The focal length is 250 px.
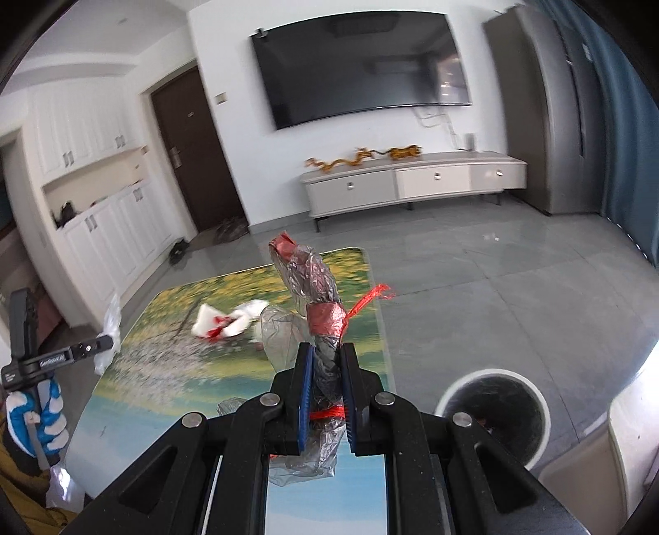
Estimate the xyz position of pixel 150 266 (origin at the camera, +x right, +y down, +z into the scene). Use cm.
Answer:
(-176.6, -20.7, 212.2)

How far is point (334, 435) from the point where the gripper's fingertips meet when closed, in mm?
41

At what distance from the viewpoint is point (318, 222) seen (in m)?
1.80

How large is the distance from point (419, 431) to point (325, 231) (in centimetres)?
181.8

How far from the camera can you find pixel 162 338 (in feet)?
1.46

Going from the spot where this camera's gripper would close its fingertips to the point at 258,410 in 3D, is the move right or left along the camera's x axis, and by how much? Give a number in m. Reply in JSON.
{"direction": "left", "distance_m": 0.022}

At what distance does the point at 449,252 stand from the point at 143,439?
1441 mm

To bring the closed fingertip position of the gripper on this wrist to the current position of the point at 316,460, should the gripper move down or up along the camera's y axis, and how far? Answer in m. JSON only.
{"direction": "down", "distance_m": 0.046}

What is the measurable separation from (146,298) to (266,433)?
7.389 ft

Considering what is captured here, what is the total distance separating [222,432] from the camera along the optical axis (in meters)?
0.07

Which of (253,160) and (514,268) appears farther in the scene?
(253,160)

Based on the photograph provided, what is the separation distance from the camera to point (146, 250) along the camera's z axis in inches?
81.51

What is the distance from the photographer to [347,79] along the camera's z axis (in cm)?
136.6

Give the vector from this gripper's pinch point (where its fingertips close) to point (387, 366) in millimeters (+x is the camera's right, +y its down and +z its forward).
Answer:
(73, 58, 156)

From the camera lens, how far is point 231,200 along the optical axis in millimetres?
2549

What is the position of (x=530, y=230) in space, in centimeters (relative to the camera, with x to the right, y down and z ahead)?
(135.7, -37.3, 124.5)

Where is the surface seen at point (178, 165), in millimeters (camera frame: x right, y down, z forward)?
(-1699, -1401, 2327)

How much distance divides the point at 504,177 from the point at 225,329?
2116 millimetres

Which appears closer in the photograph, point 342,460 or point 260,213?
point 342,460

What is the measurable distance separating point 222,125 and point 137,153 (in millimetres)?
1346

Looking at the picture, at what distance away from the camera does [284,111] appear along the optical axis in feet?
4.98

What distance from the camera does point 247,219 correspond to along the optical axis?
2.13 m

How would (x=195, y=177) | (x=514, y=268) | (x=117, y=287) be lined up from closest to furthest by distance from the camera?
(x=514, y=268)
(x=117, y=287)
(x=195, y=177)

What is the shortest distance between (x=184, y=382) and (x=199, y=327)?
111 millimetres

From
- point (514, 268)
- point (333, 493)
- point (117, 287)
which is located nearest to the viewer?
point (333, 493)

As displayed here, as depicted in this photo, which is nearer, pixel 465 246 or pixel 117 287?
pixel 465 246

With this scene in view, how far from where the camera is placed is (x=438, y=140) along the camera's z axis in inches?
64.59
